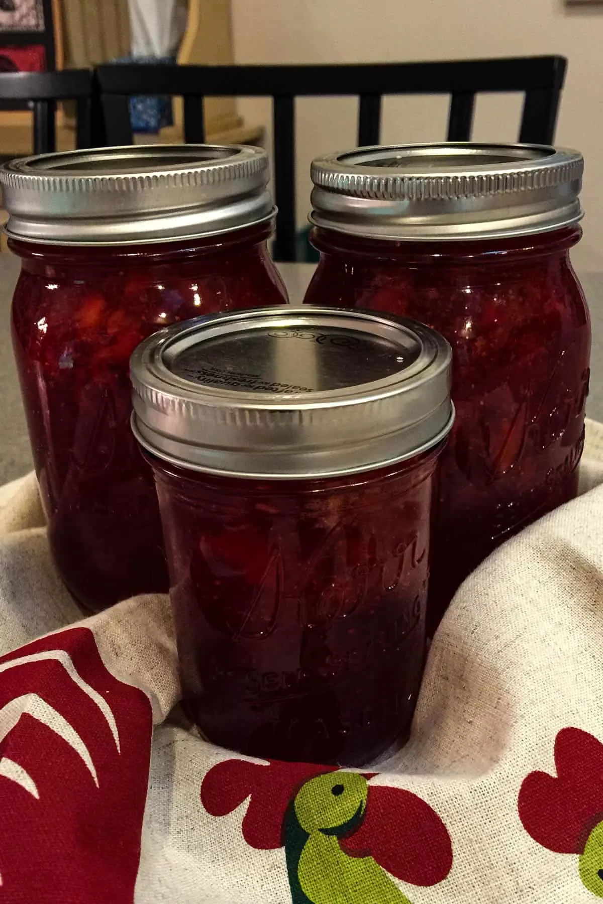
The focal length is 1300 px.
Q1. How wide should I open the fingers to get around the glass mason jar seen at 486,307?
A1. roughly 7.3cm

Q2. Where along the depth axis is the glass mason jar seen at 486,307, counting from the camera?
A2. roughly 34.9cm

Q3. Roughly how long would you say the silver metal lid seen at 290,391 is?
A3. roughly 7.3cm

